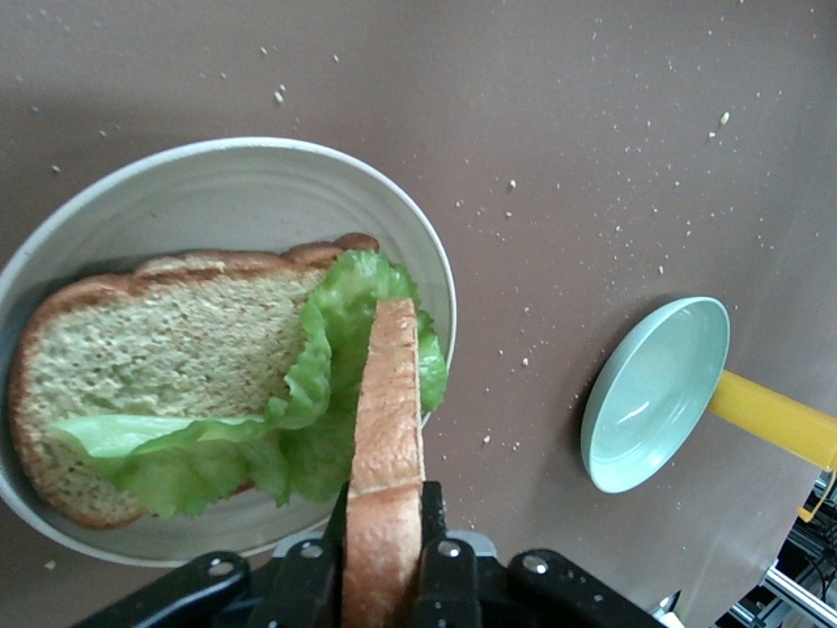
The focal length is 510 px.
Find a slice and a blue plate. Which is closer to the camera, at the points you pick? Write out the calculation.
Slice: at (387, 463), depth ≈ 13.7 cm
Blue plate: at (651, 391), depth ≈ 48.9 cm
Depths: 13.7 < 48.9
Answer: slice
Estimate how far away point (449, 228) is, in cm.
27.8
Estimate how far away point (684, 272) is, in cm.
44.6
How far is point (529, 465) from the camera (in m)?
0.421
